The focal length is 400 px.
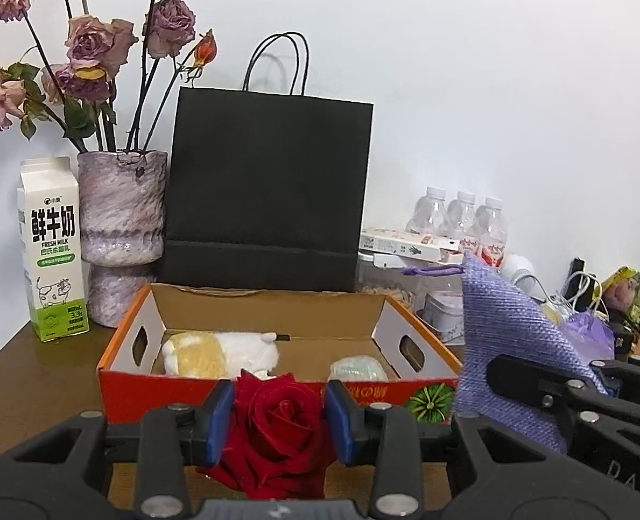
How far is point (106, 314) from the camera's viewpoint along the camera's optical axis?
48.3cm

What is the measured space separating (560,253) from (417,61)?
19.35 inches

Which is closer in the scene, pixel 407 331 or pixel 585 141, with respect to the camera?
pixel 407 331

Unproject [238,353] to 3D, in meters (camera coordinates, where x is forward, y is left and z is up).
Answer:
(0.383, 0.080, -0.092)

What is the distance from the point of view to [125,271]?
477mm

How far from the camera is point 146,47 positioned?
366mm

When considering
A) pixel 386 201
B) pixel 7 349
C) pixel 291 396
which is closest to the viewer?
pixel 291 396

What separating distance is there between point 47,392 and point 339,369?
11.83 inches

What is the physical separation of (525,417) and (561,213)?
2.373 feet

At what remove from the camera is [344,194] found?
508mm

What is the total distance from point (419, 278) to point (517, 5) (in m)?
0.58

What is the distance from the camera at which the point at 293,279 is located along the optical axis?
524 millimetres

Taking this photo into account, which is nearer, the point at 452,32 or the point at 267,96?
the point at 267,96

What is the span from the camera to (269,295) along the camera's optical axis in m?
0.51

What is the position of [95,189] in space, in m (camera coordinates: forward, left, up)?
(0.432, 0.273, 0.092)

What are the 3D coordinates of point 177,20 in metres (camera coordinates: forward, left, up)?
(0.356, 0.144, 0.260)

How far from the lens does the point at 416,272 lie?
0.56 meters

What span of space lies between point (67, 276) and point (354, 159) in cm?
39.2

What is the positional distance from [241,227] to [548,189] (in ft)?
2.00

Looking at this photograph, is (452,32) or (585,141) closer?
(452,32)

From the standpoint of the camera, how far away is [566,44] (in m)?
0.64

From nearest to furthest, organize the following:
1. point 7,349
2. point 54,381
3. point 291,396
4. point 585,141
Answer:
1. point 291,396
2. point 54,381
3. point 7,349
4. point 585,141

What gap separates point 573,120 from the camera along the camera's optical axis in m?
0.68
